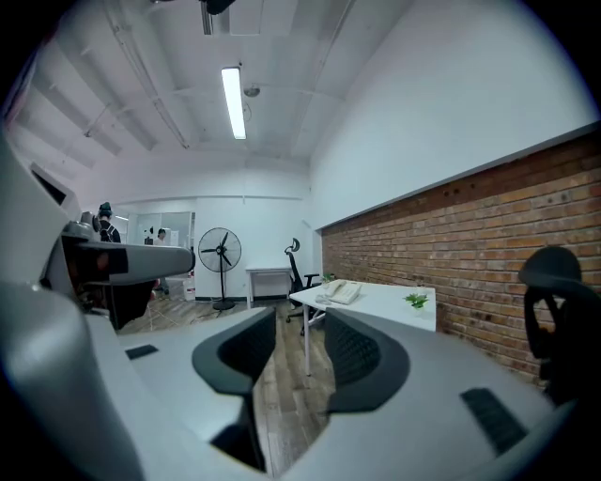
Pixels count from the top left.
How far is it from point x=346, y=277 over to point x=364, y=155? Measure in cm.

~155.3 cm

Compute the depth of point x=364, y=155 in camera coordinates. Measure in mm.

~1259 mm

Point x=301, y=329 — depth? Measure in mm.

~1583 mm

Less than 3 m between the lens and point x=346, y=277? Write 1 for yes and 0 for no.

1

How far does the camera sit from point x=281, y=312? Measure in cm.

~208.3 cm

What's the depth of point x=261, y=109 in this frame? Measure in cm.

~173.9 cm

